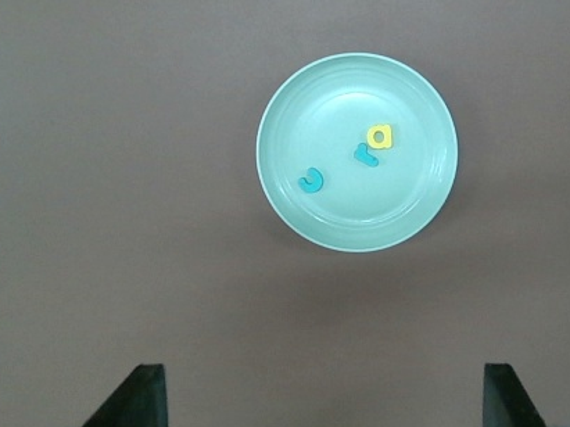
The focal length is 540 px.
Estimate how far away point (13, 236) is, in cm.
56.1
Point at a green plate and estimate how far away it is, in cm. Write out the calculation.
Location: (376, 197)
Edge pixels: (257, 152), (456, 152)
Size in the image = 456 - 257 = 199 px
Physical size ≈ 19.6 cm
Distance from the camera = focal length * physical size / size in the image = 540 * 19.6 / 199 = 53.2 cm
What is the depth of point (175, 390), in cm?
58.9
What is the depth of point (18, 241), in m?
0.563
